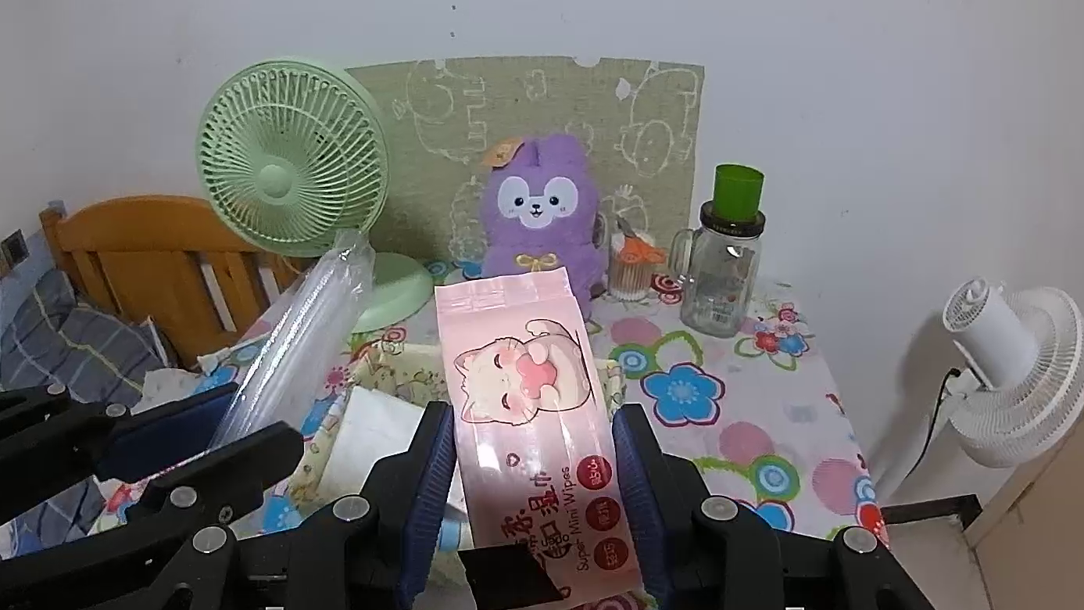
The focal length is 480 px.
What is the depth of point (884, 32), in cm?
41.9
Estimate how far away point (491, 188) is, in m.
0.559
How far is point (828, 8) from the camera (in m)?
0.426
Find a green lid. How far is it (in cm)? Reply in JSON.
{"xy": [739, 184], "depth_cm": 44.7}
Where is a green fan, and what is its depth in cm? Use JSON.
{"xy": [292, 156], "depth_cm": 39.4}
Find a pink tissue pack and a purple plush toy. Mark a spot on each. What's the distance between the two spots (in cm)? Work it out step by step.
Pink tissue pack: at (535, 450), depth ≈ 11.4 cm
Purple plush toy: at (539, 206), depth ≈ 53.4 cm
Gap across the image ≈ 13.7 cm
Depth gap = 53.4 - 11.4 = 42.0 cm
Total distance = √(gap across the image² + depth gap²) = √(13.7² + 42.0²) = 44.2 cm
